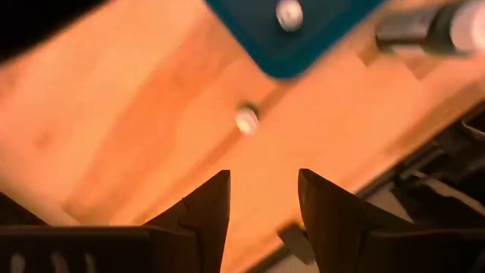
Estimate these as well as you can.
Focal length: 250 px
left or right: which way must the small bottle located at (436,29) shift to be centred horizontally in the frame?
left
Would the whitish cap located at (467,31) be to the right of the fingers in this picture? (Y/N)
Y
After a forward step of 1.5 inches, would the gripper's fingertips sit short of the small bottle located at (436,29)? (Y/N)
Y
